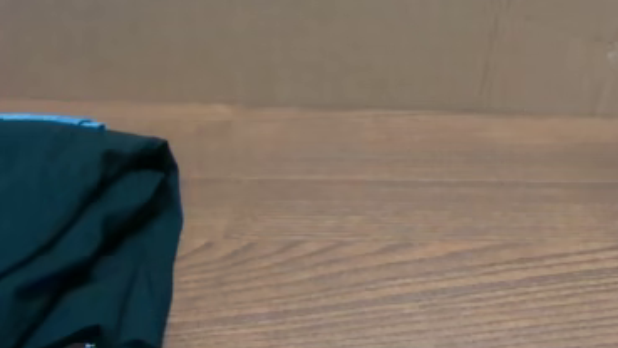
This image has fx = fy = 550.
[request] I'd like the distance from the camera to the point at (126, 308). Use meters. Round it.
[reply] Around 0.32 m.
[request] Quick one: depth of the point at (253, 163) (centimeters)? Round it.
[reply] Around 51 cm.
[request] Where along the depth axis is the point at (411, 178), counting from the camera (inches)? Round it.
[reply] Around 19 in.
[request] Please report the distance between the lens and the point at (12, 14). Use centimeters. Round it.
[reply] Around 59 cm.
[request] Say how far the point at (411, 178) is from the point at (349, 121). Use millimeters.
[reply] Around 132 mm.
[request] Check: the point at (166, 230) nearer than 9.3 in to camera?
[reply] No.
